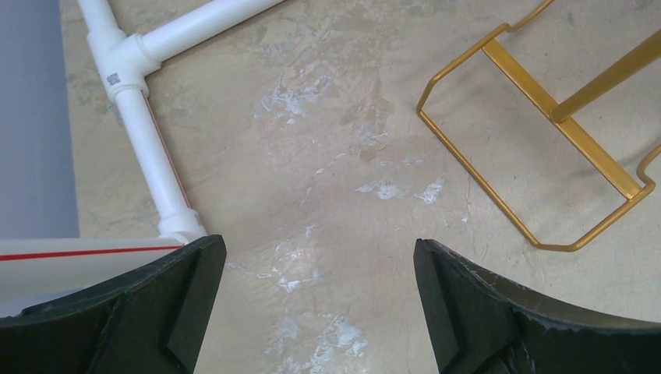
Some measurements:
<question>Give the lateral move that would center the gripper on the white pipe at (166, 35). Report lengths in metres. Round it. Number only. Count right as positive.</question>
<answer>-0.14</answer>
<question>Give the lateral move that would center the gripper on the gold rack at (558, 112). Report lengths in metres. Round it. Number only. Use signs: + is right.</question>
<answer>+0.16</answer>
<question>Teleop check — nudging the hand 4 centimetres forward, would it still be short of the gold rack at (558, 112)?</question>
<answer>Yes</answer>
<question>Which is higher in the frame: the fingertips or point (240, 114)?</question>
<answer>Point (240, 114)</answer>
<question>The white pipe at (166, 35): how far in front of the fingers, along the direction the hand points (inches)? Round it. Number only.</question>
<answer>9</answer>
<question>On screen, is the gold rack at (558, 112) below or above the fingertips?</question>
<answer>Above</answer>
